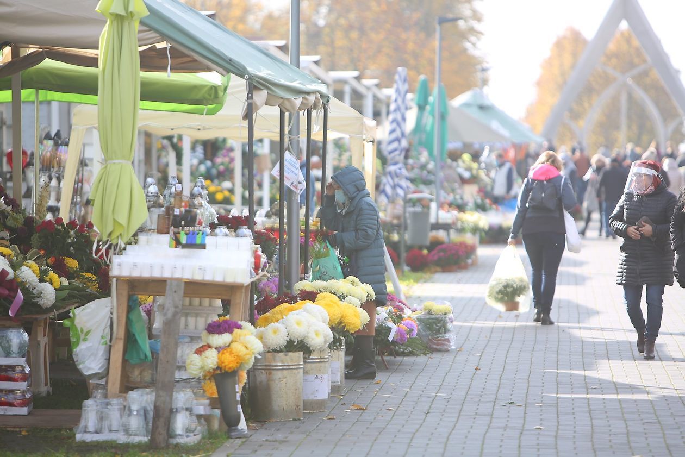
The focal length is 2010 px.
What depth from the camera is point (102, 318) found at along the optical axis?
13.1 metres

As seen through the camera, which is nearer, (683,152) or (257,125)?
(257,125)

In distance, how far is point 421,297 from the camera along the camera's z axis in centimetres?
2779

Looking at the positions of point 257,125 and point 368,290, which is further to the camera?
point 257,125

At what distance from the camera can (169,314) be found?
11.9 metres

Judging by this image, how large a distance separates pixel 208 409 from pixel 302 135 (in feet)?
24.8

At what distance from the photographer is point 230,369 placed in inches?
476

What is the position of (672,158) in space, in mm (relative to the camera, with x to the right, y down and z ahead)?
(8668, -1841, 52759)

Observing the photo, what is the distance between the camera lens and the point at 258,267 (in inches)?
539

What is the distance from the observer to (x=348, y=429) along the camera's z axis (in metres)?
13.1

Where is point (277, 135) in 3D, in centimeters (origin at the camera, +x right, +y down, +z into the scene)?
(-79, -114, 2456)

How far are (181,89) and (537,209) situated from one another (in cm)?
496

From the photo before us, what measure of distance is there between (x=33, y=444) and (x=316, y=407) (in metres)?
2.56

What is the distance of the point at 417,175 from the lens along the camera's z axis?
46.7 meters

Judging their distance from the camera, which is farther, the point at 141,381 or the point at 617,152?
the point at 617,152

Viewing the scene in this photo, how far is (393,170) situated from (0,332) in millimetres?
21225

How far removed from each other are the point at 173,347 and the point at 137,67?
5.55 ft

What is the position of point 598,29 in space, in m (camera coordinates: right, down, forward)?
(9.32, -7.25, 73.05)

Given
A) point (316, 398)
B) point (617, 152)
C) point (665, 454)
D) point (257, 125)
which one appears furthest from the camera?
point (617, 152)

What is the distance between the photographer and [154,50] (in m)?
16.7

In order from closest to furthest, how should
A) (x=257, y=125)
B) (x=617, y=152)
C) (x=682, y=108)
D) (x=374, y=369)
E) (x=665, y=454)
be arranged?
(x=665, y=454), (x=374, y=369), (x=257, y=125), (x=617, y=152), (x=682, y=108)

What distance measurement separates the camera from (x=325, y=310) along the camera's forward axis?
14748 mm

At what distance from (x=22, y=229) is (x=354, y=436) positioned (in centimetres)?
464
